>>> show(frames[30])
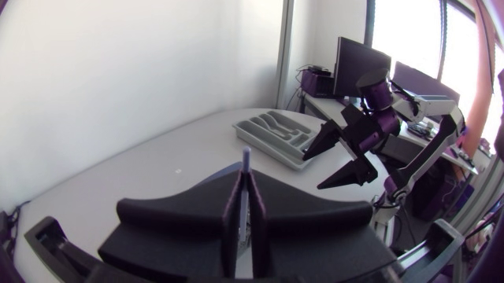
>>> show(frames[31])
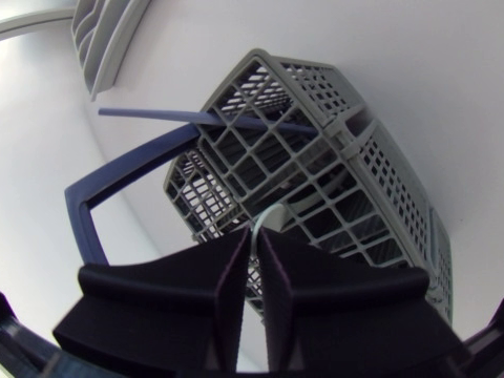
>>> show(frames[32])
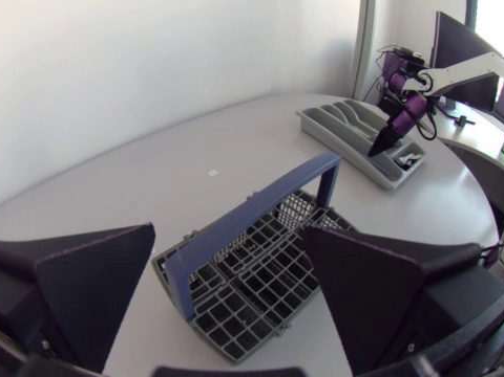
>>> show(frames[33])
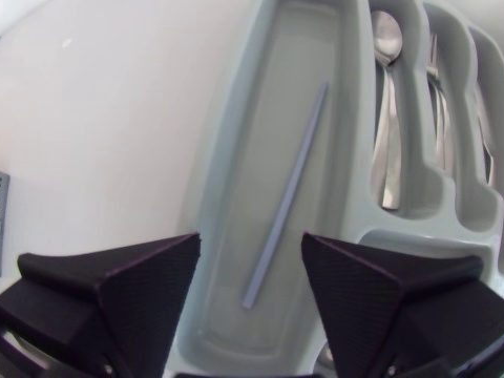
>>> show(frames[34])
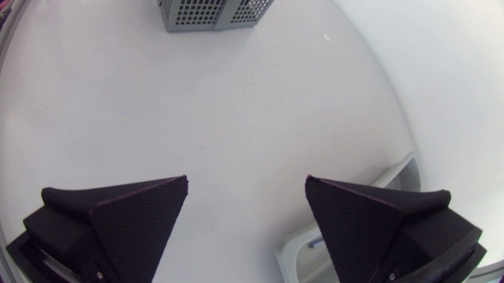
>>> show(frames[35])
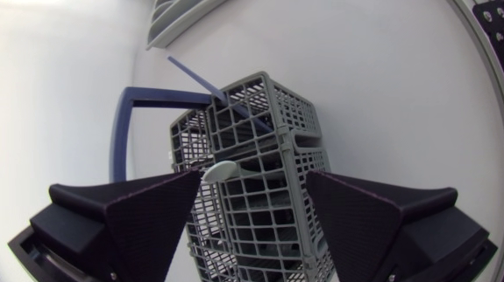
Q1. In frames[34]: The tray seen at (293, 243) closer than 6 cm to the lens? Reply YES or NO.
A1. NO

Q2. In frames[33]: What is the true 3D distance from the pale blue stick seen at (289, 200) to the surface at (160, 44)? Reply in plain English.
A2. It's about 20.4 cm.

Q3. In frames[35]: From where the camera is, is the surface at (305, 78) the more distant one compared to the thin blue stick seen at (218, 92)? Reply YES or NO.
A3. YES

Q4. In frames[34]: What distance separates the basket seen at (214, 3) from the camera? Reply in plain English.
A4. About 18.5 cm from the camera.

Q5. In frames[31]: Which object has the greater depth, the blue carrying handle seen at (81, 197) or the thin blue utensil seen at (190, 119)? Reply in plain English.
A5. the thin blue utensil

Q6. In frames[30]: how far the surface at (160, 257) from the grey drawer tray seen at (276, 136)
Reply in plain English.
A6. Best guess: 72.0 cm.

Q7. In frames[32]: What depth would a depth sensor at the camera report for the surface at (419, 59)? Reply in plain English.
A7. 98.9 cm, roughly.

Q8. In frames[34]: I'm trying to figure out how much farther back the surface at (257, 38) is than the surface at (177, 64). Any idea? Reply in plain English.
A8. The surface at (257, 38) is 7.1 cm farther back.

